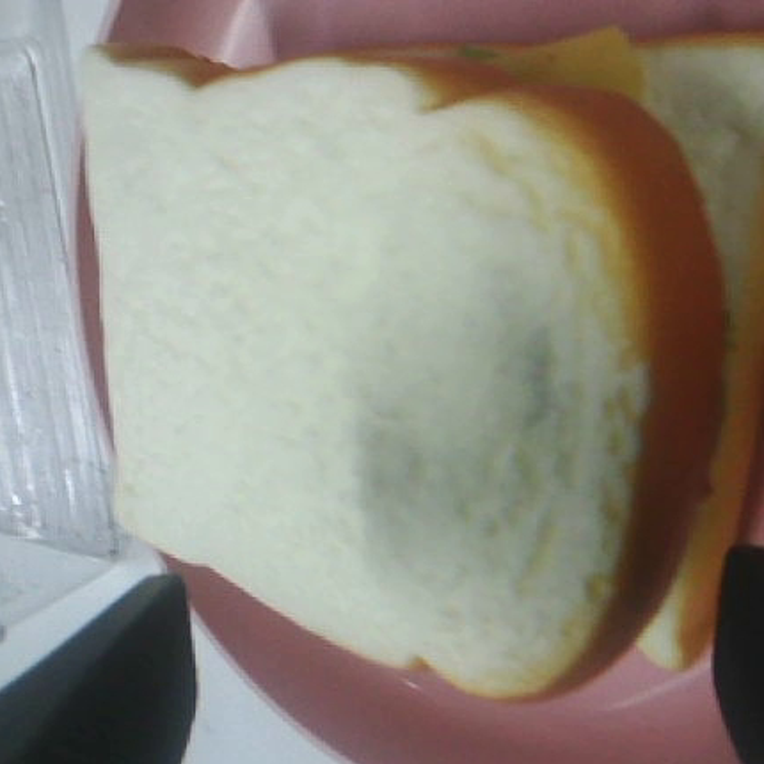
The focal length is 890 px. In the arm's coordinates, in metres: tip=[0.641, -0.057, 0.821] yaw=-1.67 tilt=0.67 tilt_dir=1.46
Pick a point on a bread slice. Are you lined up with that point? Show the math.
Bread slice: pixel (743, 98)
Spot straight below the gripper: (648, 461)
Offset right in the picture ≈ 0.013 m
Offset up in the picture ≈ 0.067 m
Picture right, in the arm's axes = (cos(yaw), sin(yaw)) = (cos(-1.67), sin(-1.67)) = (-0.099, -0.995)
Picture up, in the arm's axes = (-sin(yaw), cos(yaw)) = (0.995, -0.099)
Move = offset right · picture right + offset up · picture up = 0.013 · (-0.099, -0.995) + 0.067 · (0.995, -0.099) = (0.065, -0.020) m
New position = tip + move = (0.641, -0.057) + (0.065, -0.020) = (0.706, -0.077) m
Length of the move = √(0.065² + (-0.020)²) = 0.068 m
Lined up (within 0.02 m)? 0.068 ≥ 0.02, so no
